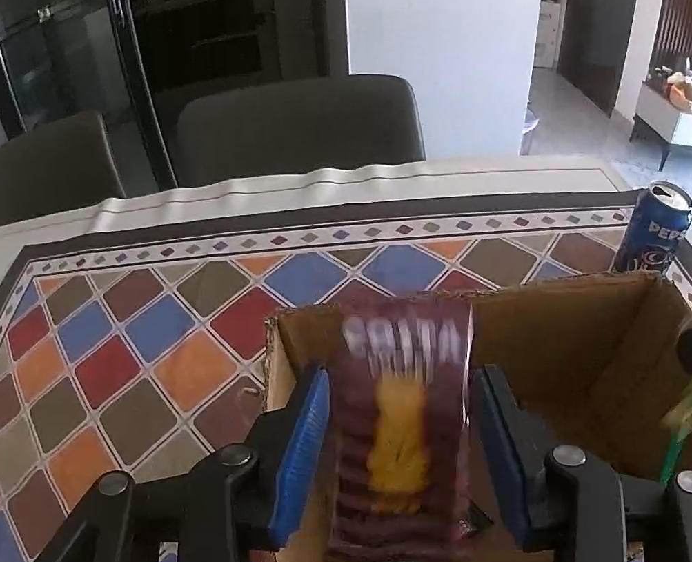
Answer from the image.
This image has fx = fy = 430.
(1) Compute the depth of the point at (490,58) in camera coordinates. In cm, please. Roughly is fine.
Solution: 115
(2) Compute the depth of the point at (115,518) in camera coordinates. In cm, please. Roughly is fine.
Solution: 6
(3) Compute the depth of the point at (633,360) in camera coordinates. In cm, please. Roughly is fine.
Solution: 24
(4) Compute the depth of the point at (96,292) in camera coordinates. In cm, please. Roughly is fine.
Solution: 46
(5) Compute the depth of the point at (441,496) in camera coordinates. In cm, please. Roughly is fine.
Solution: 10
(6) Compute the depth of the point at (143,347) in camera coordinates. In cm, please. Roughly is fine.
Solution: 40
